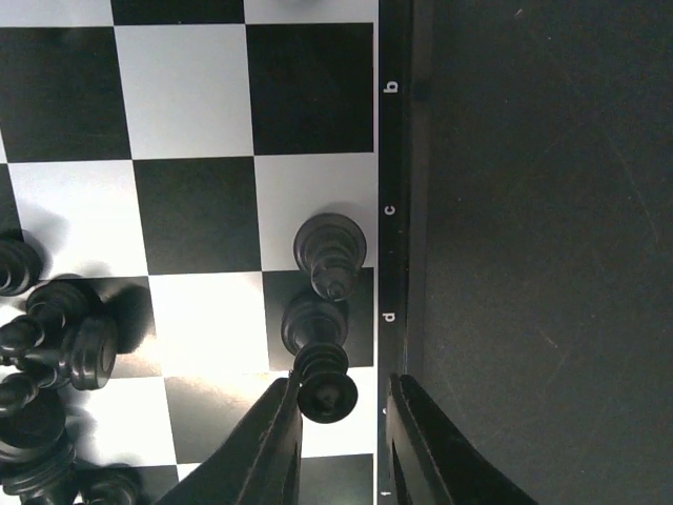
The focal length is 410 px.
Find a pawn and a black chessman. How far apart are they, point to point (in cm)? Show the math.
Pawn: at (22, 265), depth ≈ 10.6 cm
Black chessman: at (313, 326), depth ≈ 11.0 cm
Gap across the image ≈ 7.8 cm
Depth gap = 11.0 - 10.6 = 0.4 cm
Straight-line distance = √(gap across the image² + depth gap²) = √(7.8² + 0.4²) = 7.8 cm
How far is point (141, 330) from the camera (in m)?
0.12
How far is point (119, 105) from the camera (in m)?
0.10
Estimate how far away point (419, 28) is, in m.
0.10
